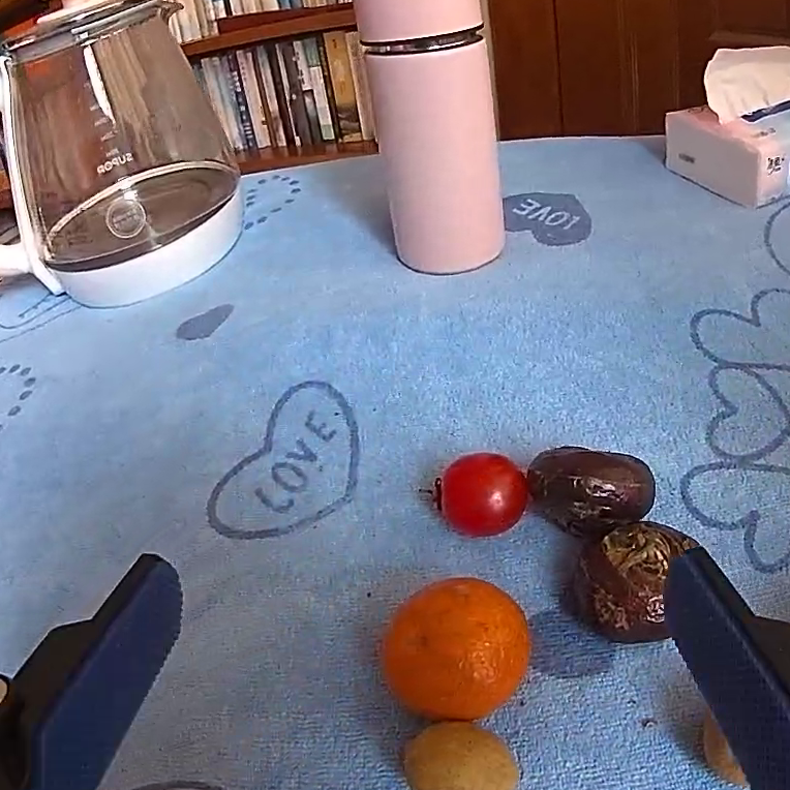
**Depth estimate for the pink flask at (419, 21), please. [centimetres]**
That's 26.8 centimetres.

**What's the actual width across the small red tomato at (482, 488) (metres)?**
0.031 metres wide.

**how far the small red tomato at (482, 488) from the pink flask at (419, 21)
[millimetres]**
It comes to 216 millimetres.

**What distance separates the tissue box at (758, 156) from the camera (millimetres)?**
356 millimetres or so.

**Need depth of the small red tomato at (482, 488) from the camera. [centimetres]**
Maybe 20.3 centimetres.

